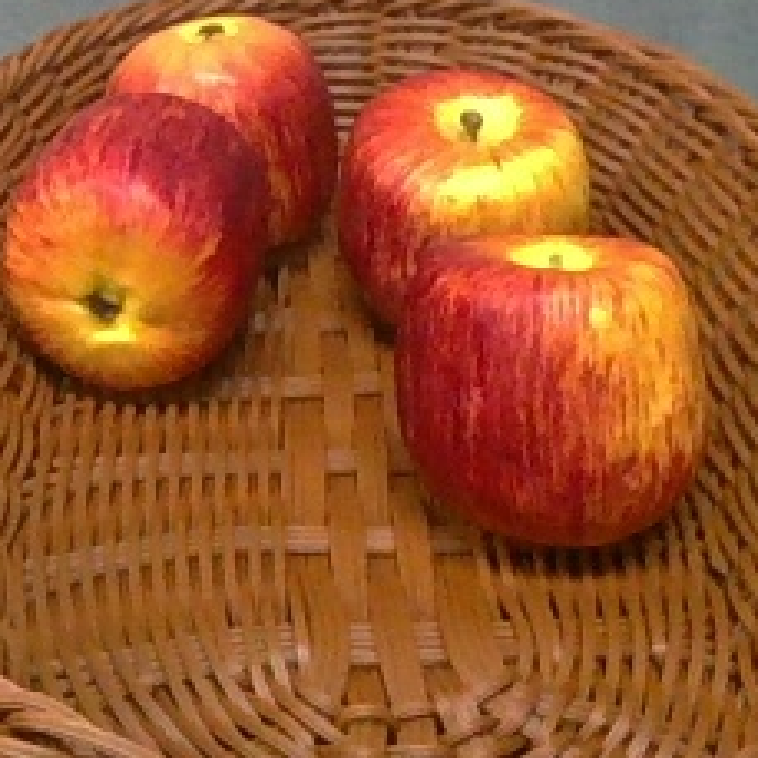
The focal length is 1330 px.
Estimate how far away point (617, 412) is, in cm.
26.1
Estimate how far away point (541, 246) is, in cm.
28.5
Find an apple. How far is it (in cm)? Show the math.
Pixel: (547, 355)
Opposite edges: (398, 390), (706, 390)
Size in pixels = 706 − 398 = 308 px
Actual size ≈ 6.3 cm
Depth = focal length × actual size / size in pixels = 1330 × 6.3 / 308 = 27.2 cm
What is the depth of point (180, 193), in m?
0.314
